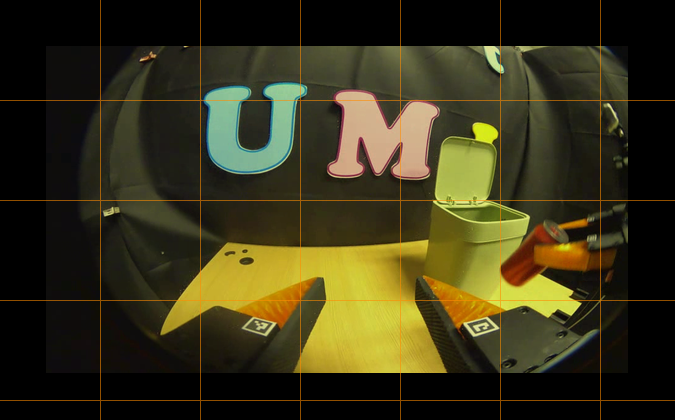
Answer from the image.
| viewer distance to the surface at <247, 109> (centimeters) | 45.8 |
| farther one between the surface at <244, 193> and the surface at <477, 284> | surface at <244, 193> |
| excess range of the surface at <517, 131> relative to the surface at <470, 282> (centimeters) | 20.9 |
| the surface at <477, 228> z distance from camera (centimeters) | 29.8 |
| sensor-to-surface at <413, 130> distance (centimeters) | 53.8 |
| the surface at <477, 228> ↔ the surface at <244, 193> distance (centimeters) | 63.8 |
